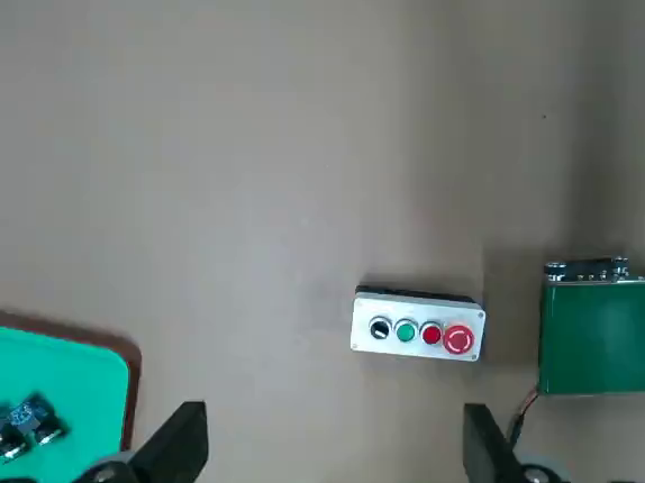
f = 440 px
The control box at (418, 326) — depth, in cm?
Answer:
The depth is 55.9cm.
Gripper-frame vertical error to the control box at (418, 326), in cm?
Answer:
The gripper should go 7.3cm down.
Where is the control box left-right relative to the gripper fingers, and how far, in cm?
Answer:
It comes to 7.5cm right.
